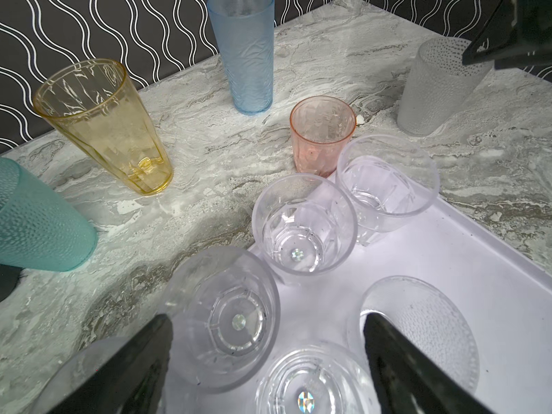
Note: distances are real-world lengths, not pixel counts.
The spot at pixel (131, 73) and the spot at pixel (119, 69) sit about 278 mm from each other.
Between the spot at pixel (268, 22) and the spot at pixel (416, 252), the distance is 296 mm.
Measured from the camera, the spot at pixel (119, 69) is 216 mm away.
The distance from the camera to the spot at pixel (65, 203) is 238 mm.
